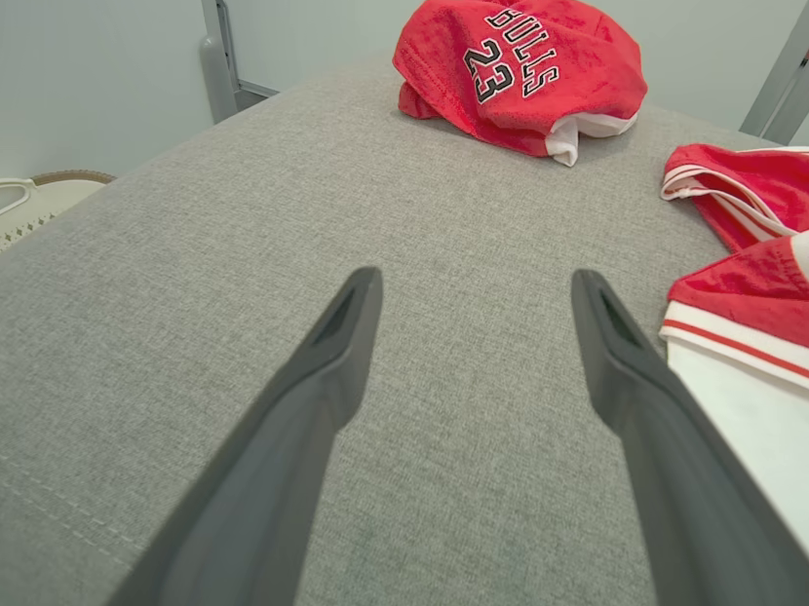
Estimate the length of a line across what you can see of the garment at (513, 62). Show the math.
Physical size ≈ 16.9 cm
Edge pixels: (405, 26), (639, 105)
Apparent size = √((639 − 405)² + (105 − 26)²) = 247 px
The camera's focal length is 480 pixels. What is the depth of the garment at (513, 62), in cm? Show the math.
Depth = focal length × physical size / apparent size = 480 × 16.9 / 247 = 32.8 cm
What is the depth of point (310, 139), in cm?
32.0
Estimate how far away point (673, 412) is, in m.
0.07
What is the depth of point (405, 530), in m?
0.16
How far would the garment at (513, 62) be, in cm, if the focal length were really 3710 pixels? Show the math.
Depth = focal length × physical size / apparent size = 3710 × 16.9 / 247 = 253.8 cm
